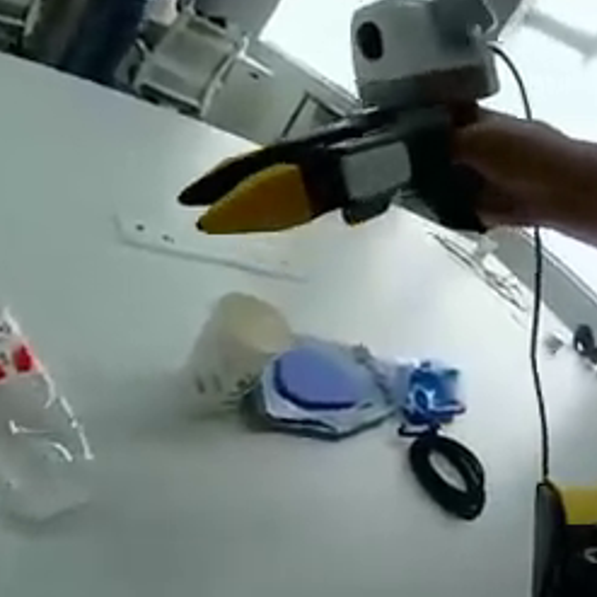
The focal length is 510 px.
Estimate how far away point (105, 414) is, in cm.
33.4
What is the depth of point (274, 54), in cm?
414.9
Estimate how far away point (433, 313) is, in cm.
92.2
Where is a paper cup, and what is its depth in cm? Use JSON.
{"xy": [242, 334], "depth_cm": 36.8}
